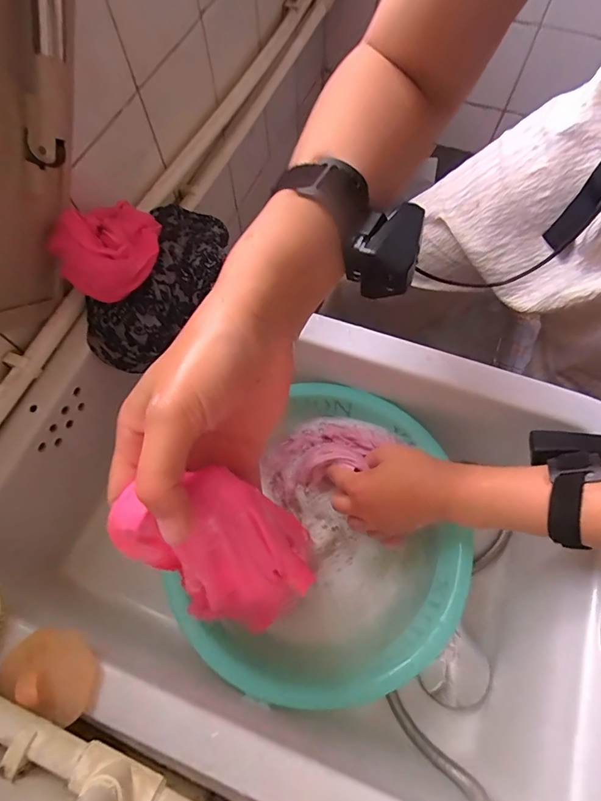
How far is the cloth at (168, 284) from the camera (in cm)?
48.1
